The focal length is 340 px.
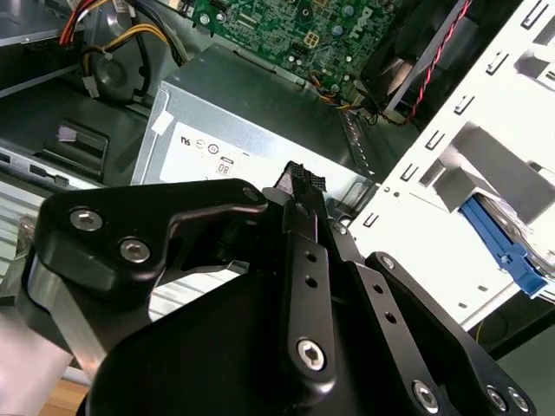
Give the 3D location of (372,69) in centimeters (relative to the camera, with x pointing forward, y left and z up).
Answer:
(25.0, -7.0, 10.0)

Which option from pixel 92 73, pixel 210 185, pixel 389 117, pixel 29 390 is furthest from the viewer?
pixel 29 390

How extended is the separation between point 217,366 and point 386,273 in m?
0.068

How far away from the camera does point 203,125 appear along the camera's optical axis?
200 millimetres

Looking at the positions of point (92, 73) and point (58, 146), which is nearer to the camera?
point (58, 146)

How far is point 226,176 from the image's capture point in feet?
0.713

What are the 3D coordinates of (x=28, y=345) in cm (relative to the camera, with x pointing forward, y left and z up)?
(37.8, 27.6, -15.5)

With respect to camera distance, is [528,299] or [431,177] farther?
[528,299]

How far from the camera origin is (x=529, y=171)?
0.265 m

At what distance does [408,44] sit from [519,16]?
0.196 feet

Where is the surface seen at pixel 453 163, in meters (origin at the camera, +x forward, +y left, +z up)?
(0.368, -0.192, 0.046)

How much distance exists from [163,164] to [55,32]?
16.1cm

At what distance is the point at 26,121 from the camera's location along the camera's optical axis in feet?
0.830

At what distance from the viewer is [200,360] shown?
0.202 ft

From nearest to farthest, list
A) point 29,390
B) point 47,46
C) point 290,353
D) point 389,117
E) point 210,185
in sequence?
1. point 290,353
2. point 210,185
3. point 389,117
4. point 47,46
5. point 29,390

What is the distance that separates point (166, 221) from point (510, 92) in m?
0.364

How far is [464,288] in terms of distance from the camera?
47.4 centimetres

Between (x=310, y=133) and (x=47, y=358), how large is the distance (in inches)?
15.19

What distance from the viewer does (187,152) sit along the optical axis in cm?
20.9

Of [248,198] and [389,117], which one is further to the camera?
[389,117]

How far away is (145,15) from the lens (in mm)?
287

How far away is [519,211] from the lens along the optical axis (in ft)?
0.831

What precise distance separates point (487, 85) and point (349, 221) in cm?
10.3
